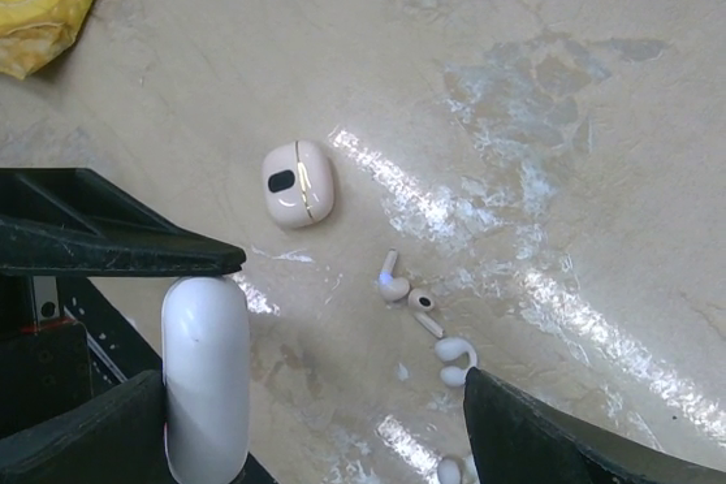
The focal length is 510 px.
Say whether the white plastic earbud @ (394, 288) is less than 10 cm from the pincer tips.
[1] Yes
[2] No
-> 2
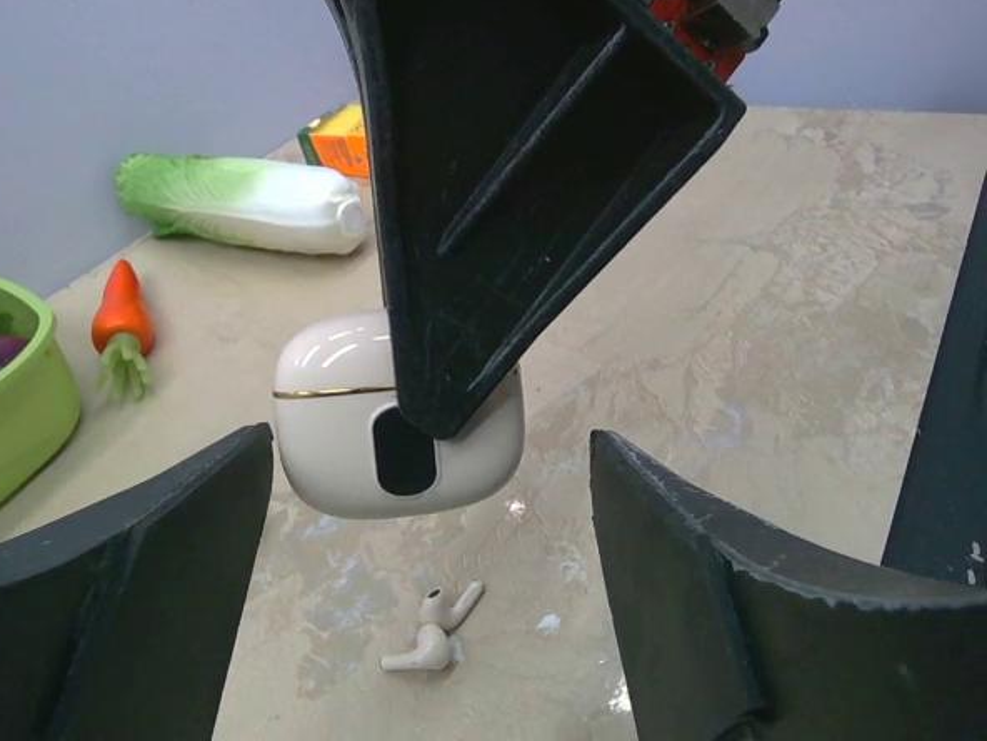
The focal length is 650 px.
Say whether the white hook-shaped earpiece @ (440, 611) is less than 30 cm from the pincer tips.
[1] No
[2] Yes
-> 2
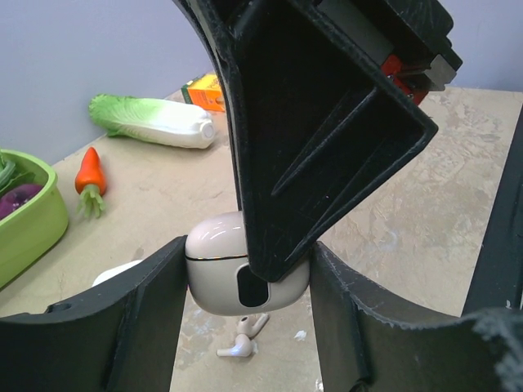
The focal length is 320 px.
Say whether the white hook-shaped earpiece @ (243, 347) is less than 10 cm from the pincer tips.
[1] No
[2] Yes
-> 1
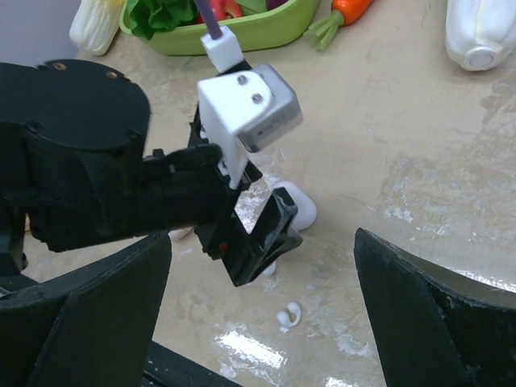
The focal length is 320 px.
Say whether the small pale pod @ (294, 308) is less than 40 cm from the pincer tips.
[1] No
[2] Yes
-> 2
